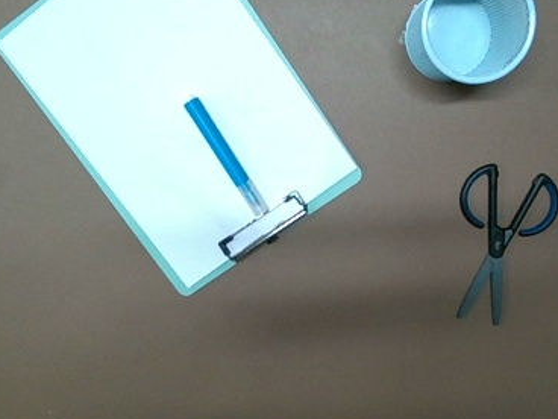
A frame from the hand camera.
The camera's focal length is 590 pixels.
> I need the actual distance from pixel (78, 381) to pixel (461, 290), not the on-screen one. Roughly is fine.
42 centimetres
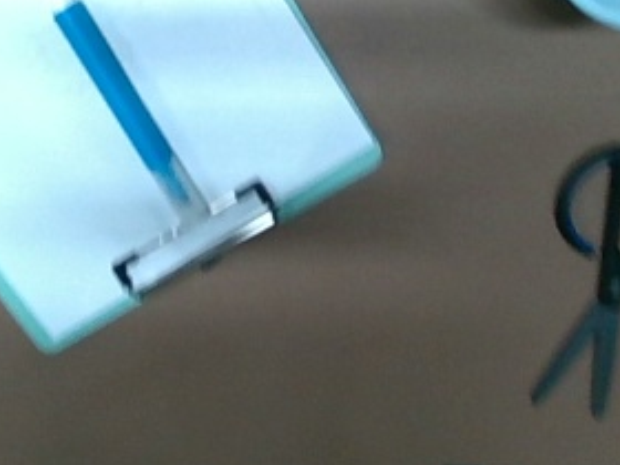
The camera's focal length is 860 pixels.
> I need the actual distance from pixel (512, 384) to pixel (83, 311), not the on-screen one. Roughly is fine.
25 centimetres
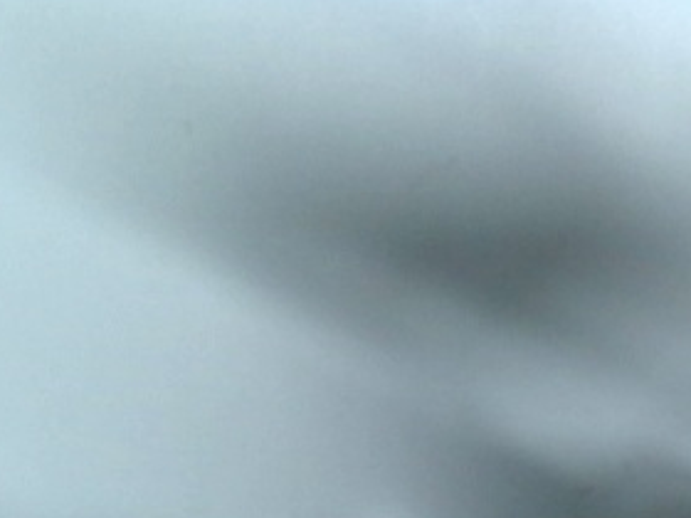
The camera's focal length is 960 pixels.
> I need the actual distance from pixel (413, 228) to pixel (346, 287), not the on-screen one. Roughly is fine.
2 centimetres
